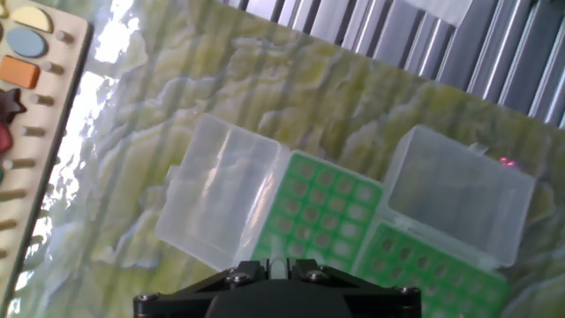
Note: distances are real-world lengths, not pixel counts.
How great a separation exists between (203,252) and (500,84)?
40.0cm

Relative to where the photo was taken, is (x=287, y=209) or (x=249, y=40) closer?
(x=287, y=209)

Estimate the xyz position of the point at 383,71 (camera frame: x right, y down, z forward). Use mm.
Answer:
(114, -97, 464)

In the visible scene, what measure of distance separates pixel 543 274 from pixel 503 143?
0.163 m

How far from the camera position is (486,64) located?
467mm

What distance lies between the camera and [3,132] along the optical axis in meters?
0.452

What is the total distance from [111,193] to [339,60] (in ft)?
1.016

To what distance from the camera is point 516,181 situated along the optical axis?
382 mm

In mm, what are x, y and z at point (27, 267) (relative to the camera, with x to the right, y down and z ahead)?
(-307, 133, 478)

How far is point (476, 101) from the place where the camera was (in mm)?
465

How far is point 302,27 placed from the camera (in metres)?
0.465

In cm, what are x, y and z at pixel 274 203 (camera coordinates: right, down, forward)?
(-0.9, 4.1, 33.8)

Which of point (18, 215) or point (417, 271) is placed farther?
point (18, 215)

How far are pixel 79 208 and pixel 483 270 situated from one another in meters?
0.434

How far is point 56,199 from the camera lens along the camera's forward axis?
1.555 ft

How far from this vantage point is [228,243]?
0.470 m

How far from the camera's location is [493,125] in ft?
1.529

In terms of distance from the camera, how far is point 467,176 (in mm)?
465

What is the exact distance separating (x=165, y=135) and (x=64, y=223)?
160 millimetres

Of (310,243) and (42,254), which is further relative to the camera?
(42,254)

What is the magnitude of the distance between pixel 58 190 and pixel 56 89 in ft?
0.386
